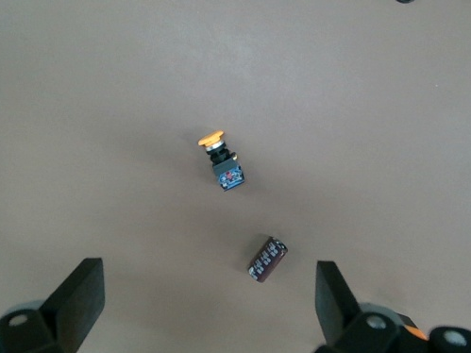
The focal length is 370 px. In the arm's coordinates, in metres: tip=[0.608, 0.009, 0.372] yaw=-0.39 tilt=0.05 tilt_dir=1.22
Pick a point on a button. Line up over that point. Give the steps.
Button: at (221, 156)
Where the gripper would land: (227, 162)
Error right in the image ≈ -0.009 m
Error up in the image ≈ 0.009 m
Image right, in the arm's axes = (cos(yaw), sin(yaw)) = (cos(-0.39), sin(-0.39)) = (0.925, -0.380)
Image up, in the arm's axes = (-sin(yaw), cos(yaw)) = (0.380, 0.925)
Move = error right · image right + error up · image up = -0.009 · (0.925, -0.380) + 0.009 · (0.380, 0.925) = (-0.005, 0.012) m
Target = tip + move = (0.608, 0.009) + (-0.005, 0.012) = (0.603, 0.021) m
Distance to move = √((-0.005)² + 0.012²) = 0.013 m
Lined up before the move (within 0.02 m)? 0.013 < 0.02, so yes
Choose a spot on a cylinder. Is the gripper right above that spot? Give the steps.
Cylinder: at (268, 260)
Where the gripper would land: (227, 162)
Error right in the image ≈ 0.056 m
Error up in the image ≈ -0.142 m
Image right, in the arm's axes = (cos(yaw), sin(yaw)) = (cos(-0.39), sin(-0.39)) = (0.925, -0.380)
Image up, in the arm's axes = (-sin(yaw), cos(yaw)) = (0.380, 0.925)
Move = error right · image right + error up · image up = 0.056 · (0.925, -0.380) + (-0.142) · (0.380, 0.925) = (-0.002, -0.153) m
Target = tip + move = (0.608, 0.009) + (-0.002, -0.153) = (0.606, -0.144) m
Distance to move = √((-0.002)² + (-0.153)²) = 0.153 m
Lined up (within 0.02 m)? 0.153 ≥ 0.02, so no
